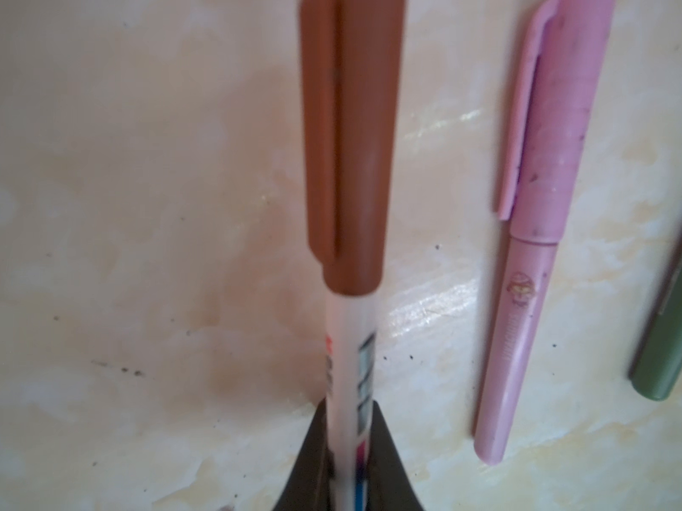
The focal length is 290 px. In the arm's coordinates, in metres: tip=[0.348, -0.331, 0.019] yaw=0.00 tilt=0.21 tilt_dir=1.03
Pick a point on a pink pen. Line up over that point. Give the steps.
Pink pen: at (568, 30)
Going straight down, the gripper lands at: (345, 414)
Error right in the image ≈ 0.051 m
Error up in the image ≈ 0.102 m
Image right, in the arm's axes = (cos(yaw), sin(yaw)) = (cos(0.00), sin(0.00)) = (1.000, 0.000)
Image up, in the arm's axes = (-sin(yaw), cos(yaw)) = (0.000, 1.000)
Move = error right × image right + error up × image up = 0.051 × (1.000, 0.000) + 0.102 × (0.000, 1.000) = (0.051, 0.102) m
Goal = tip + move = (0.348, -0.331) + (0.051, 0.102) = (0.399, -0.229) m
Distance to move = √(0.051² + 0.102²) = 0.114 m
Already lined up (within 0.02 m)? 0.114 ≥ 0.02, so no
